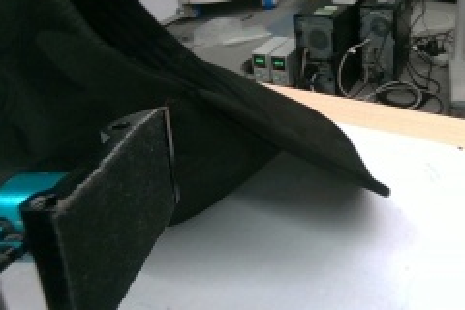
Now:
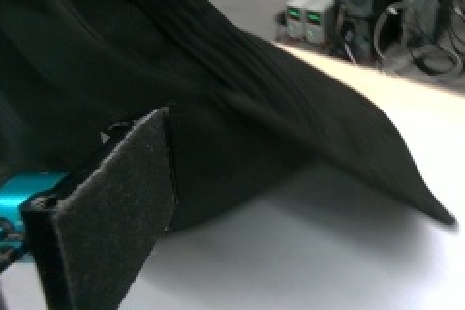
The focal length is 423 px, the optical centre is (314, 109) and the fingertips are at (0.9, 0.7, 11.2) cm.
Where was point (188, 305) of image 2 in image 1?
[178, 285]
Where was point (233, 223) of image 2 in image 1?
[213, 221]
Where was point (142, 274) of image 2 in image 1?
[141, 272]
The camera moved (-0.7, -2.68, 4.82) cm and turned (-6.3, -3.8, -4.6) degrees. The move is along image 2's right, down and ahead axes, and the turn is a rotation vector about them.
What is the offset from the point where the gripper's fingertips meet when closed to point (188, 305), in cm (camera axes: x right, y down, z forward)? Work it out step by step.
Match in image 1: (178, 285)
Lens distortion: small
Without the rotation = (178, 285) rotated by (6.3, 3.8, 4.6) degrees = (202, 220)
Shift in y = 220 - 305 = -85 px
Pixels from centre = 220 - 109 = 111 px
Depth = (focal length * move down - pixels from centre * move ahead) / shift = (423 * (-2.68) - 111 * 4.82) / (-85) = (-1133.64 - 535.02) / (-85) = -1668.66 / (-85) = 19.6 cm
Right of the camera = (x - centre x) * depth / focal length = (188 - 314) * 19.6 / 423 = -5.8 cm
Down from the camera = (y - centre y) * depth / focal length = (305 - 109) * 19.6 / 423 = 9.1 cm
Offset = (right, down, depth) - fingertips = (-5.8, 9.1, 19.6) - (0.9, 0.7, 11.2) = (-6.7, 8.4, 8.4) cm
Would the fingertips close on that exact spot? no
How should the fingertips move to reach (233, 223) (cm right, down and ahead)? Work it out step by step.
Match in image 1: (213, 221)
Lens distortion: small
Without the rotation = (213, 221) rotated by (6.3, 3.8, 4.6) degrees = (238, 164)
Shift in y = 164 - 223 = -59 px
Pixels from centre = 164 - 109 = 55 px
Depth = (focal length * move down - pixels from centre * move ahead) / shift = (423 * (-2.68) - 55 * 4.82) / (-59) = (-1133.64 - 265.1) / (-59) = -1398.74 / (-59) = 23.7 cm
Right of the camera = (x - centre x) * depth / focal length = (233 - 314) * 23.7 / 423 = -4.5 cm
Down from the camera = (y - centre y) * depth / focal length = (223 - 109) * 23.7 / 423 = 6.4 cm
Offset = (right, down, depth) - fingertips = (-4.5, 6.4, 23.7) - (0.9, 0.7, 11.2) = (-5.4, 5.7, 12.5) cm
Would the fingertips close on that exact spot? no
